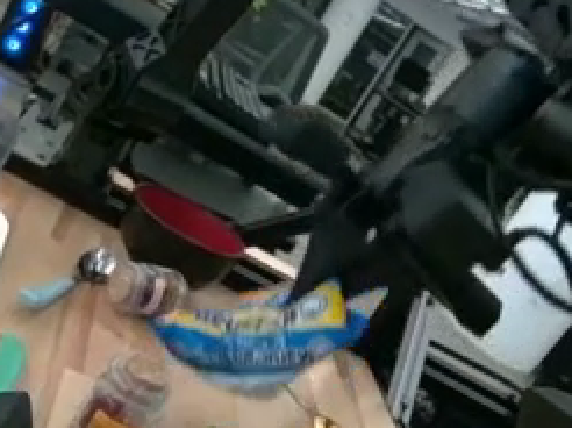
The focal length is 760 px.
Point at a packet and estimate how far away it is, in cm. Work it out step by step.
Position in the image: (256, 340)
Edge pixels: (263, 292), (285, 385)
Apparent size = √((285 − 263)² + (385 − 292)²) = 96 px
Real size ≈ 6.1 cm
Depth = focal length × real size ÷ apparent size = 760 × 6.1 ÷ 96 = 48.3 cm
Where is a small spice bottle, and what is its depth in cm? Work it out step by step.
Position in the image: (126, 401)
Edge pixels: (94, 391), (153, 423)
Apparent size = √((153 − 94)² + (423 − 391)²) = 67 px
Real size ≈ 3.8 cm
Depth = focal length × real size ÷ apparent size = 760 × 3.8 ÷ 67 = 43.1 cm
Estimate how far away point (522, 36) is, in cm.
45.2
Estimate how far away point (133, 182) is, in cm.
79.9
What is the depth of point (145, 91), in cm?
68.4
